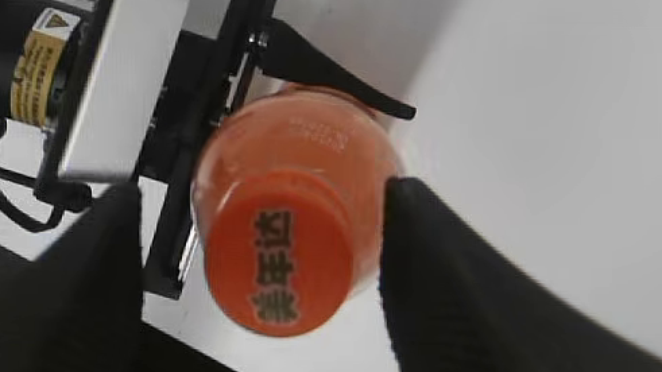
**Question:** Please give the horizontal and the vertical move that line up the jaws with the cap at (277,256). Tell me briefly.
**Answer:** Needs 0.2 centimetres to the right and 0.4 centimetres down to point at the cap at (277,256).

